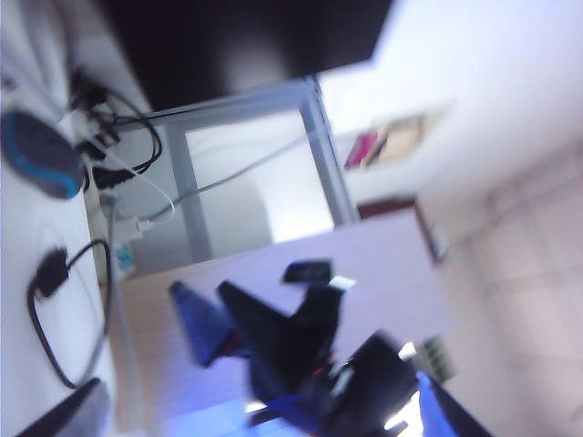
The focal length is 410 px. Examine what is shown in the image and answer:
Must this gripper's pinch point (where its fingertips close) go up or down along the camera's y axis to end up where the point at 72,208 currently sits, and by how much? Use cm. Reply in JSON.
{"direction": "up", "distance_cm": 4.9}

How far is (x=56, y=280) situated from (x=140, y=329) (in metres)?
0.203

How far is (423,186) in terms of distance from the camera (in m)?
1.913

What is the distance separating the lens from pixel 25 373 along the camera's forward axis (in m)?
0.288

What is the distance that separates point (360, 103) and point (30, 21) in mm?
757

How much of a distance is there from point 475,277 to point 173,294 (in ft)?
9.235

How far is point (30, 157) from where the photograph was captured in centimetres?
33.7

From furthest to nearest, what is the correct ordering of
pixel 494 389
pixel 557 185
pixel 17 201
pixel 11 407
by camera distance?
1. pixel 494 389
2. pixel 557 185
3. pixel 17 201
4. pixel 11 407

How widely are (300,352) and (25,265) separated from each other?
22.4cm

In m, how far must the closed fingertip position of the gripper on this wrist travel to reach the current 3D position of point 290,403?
0.260

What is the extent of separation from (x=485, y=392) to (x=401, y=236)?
2555 millimetres

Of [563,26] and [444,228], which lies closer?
[563,26]

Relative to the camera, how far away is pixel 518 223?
2.487m

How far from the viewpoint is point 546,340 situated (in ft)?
8.052

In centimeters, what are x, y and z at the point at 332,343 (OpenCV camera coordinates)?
(2.6, 9.6, 31.9)

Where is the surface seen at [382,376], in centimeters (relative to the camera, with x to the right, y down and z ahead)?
(7.1, 13.4, 35.4)

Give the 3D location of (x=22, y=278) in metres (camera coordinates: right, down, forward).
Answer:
(-0.210, 0.044, 0.315)

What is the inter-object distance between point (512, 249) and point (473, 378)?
86.2 cm

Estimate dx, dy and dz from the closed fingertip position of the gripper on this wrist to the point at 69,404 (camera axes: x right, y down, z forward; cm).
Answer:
(-3.6, -0.1, -1.2)

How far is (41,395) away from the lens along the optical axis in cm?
30.0

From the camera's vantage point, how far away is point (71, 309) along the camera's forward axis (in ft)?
1.259

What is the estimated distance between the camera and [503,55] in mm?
997

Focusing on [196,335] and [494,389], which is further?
[494,389]

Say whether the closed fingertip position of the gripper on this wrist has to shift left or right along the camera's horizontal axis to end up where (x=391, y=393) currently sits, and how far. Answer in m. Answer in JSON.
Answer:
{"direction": "right", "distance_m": 0.087}

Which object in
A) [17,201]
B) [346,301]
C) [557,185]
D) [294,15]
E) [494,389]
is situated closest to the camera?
[17,201]

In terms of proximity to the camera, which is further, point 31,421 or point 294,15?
point 294,15

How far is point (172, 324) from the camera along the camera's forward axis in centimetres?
53.9
